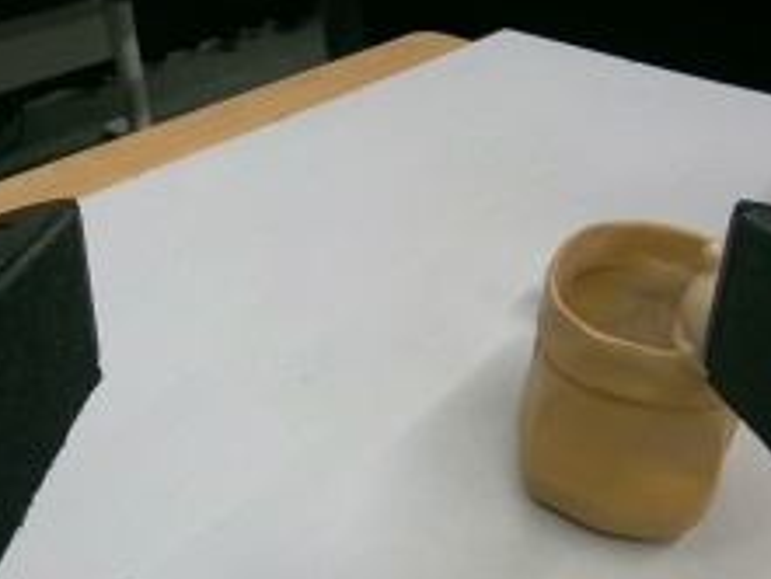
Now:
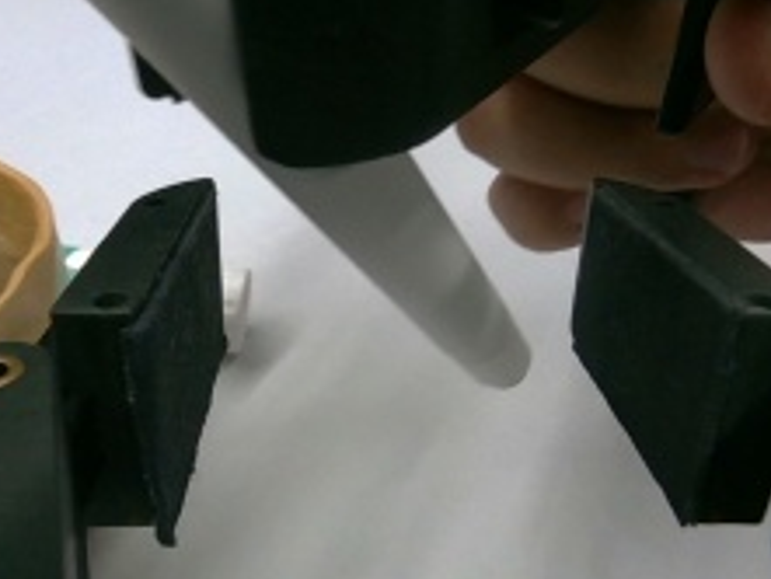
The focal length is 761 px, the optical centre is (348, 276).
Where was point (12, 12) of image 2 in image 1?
[480, 89]
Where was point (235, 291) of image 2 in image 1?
hidden
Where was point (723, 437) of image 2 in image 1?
on the gripper
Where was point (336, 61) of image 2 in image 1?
moved
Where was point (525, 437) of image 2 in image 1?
out of view
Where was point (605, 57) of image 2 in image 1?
out of view
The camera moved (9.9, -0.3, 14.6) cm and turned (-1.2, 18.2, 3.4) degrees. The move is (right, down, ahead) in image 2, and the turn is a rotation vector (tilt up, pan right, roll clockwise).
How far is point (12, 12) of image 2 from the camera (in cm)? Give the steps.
In image 1: (480, 89)
Lens distortion: small
Corrected for the turn = (480, 89) rotated by (1.2, -18.2, -3.4) degrees = (224, 72)
Parallax in x = 224 - 12 = 212 px
Pixels from centre = 224 - 348 = -124 px
Depth = (focal length · move right - pixels from centre · move ahead) / parallax = (761 · 9.9 - (-124) · 14.6) / 212 = (7533.9 - (-1810.4)) / 212 = 9344.3 / 212 = 44.1 cm
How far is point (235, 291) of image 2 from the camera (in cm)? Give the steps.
In image 1: hidden, so can't triangulate
Estimated depth ≈ 21.3 cm
